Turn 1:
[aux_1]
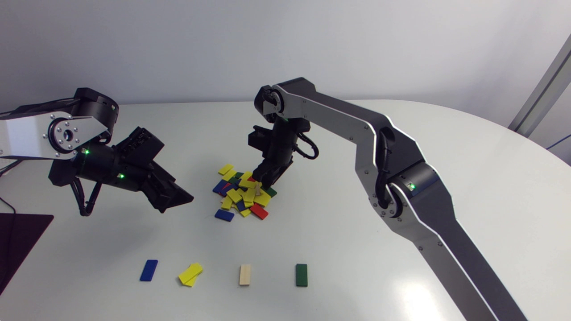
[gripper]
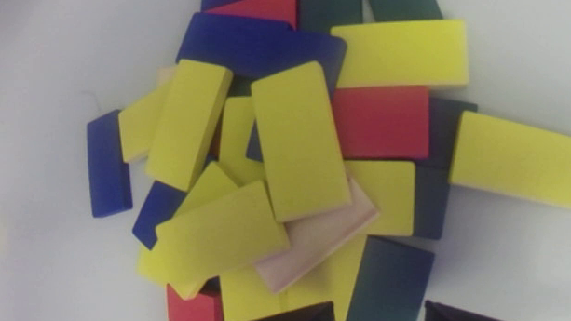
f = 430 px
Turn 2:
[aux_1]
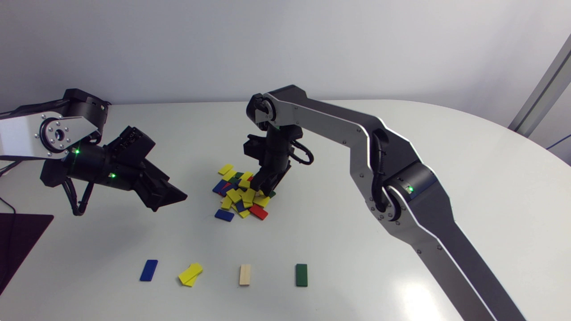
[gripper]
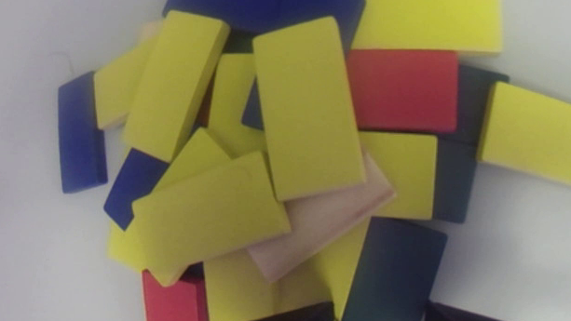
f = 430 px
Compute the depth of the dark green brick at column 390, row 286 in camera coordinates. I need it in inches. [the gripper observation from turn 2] 4.2 in.
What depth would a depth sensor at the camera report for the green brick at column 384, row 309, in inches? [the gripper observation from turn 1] 4.8 in.
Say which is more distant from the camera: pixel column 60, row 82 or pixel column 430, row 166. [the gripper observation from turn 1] Pixel column 60, row 82.
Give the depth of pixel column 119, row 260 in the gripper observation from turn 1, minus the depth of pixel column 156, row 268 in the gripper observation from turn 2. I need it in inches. 2.3 in.
